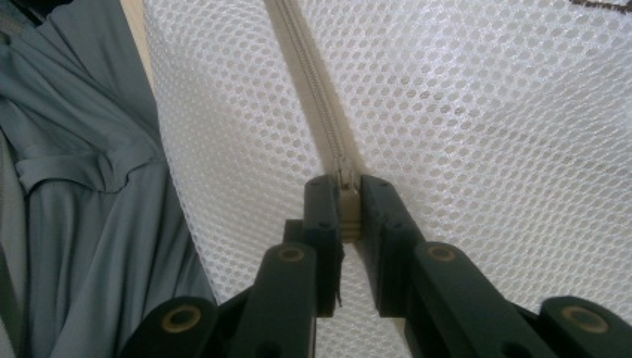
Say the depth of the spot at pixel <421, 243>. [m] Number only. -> 0.071
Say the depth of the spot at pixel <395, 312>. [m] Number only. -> 0.076
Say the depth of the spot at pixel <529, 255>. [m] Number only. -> 0.117
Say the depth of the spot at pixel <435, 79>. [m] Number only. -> 0.116
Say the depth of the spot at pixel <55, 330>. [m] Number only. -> 0.204
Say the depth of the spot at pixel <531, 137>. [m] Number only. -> 0.124
